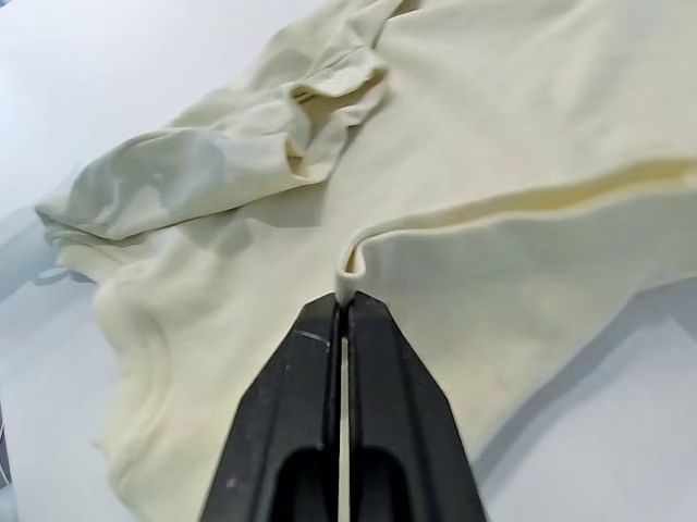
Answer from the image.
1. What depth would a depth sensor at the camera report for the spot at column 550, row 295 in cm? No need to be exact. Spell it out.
eleven centimetres
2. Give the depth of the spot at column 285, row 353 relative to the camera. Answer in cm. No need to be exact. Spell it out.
seven centimetres
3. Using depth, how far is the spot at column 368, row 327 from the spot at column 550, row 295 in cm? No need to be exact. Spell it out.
eight centimetres
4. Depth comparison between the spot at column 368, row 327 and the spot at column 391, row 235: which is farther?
the spot at column 391, row 235
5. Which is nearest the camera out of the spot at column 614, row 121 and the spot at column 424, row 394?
the spot at column 424, row 394
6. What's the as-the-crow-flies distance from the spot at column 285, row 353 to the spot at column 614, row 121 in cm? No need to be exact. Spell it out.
seventeen centimetres
